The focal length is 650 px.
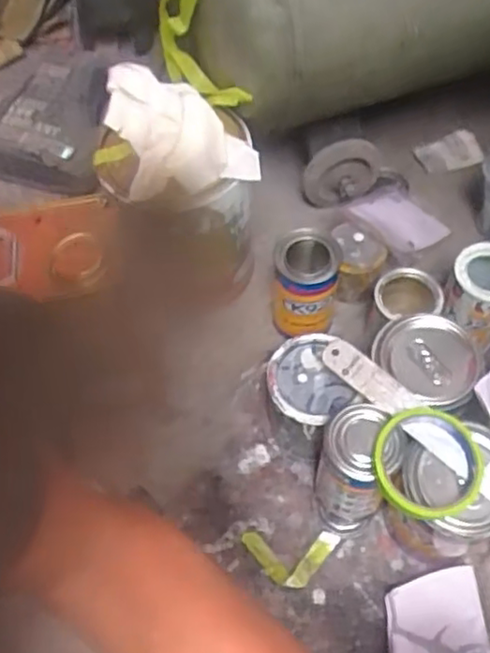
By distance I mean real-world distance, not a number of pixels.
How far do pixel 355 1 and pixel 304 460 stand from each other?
469mm

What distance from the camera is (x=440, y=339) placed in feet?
2.102

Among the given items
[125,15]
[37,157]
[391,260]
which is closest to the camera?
[391,260]

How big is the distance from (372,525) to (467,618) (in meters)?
0.123

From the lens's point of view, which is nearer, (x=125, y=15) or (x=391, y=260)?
(x=391, y=260)

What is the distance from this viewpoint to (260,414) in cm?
76.4

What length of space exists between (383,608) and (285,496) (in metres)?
0.148

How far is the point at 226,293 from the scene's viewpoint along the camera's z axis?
810 millimetres

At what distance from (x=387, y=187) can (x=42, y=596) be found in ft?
2.376

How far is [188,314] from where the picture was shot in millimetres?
770

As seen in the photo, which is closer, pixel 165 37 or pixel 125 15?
pixel 165 37

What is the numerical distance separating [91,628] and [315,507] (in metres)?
0.390

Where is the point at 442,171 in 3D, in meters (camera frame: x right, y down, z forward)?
(0.290, -0.227, 0.950)

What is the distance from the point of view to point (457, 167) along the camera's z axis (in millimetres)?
954

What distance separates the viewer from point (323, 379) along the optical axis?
0.664 meters

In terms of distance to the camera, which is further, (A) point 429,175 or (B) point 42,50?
(B) point 42,50

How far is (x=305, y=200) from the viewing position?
0.902 meters

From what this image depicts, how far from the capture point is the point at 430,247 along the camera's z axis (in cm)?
88.1

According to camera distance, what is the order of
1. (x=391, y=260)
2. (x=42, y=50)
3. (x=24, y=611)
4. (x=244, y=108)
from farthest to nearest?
(x=42, y=50) → (x=391, y=260) → (x=244, y=108) → (x=24, y=611)

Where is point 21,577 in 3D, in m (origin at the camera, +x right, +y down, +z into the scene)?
(-0.117, 0.131, 0.341)

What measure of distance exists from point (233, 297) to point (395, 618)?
410 mm

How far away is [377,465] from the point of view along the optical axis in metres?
0.569

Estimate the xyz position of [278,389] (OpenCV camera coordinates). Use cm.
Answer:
(3.4, 6.3, 65.6)
